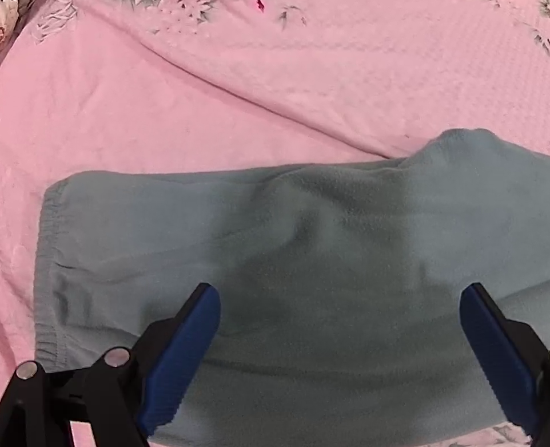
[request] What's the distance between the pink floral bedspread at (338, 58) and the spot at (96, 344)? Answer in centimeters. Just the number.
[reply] 24.2
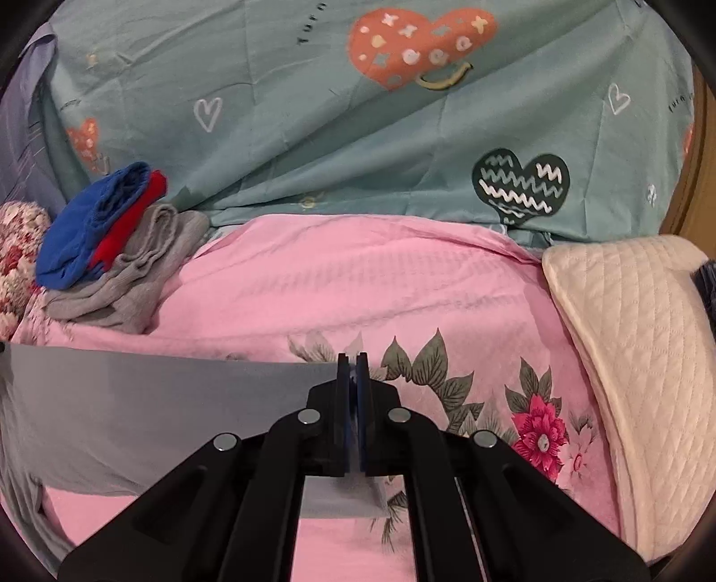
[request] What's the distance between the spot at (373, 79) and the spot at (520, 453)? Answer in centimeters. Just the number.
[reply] 36.6
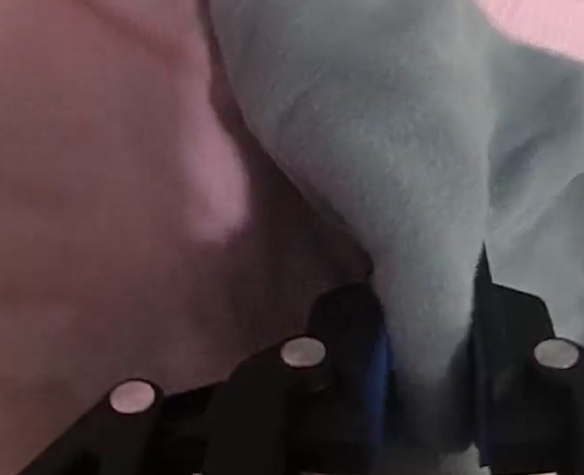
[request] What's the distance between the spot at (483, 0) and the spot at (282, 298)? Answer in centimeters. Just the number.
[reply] 17.2
